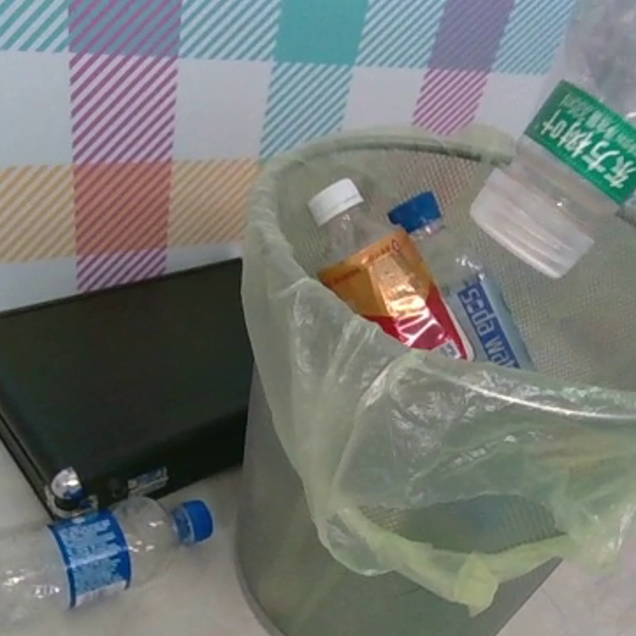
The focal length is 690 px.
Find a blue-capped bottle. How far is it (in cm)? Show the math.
Pixel: (79, 559)
Edges: (86, 513), (108, 594)
Size in the image = sqrt((108 - 86)**2 + (594 - 513)**2) = 84 px
True size ~ 5.5 cm
Depth = focal length * true size / size in the image = 690 * 5.5 / 84 = 45.2 cm
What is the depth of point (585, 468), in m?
0.291
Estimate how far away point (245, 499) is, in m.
0.470
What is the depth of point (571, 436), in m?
0.271
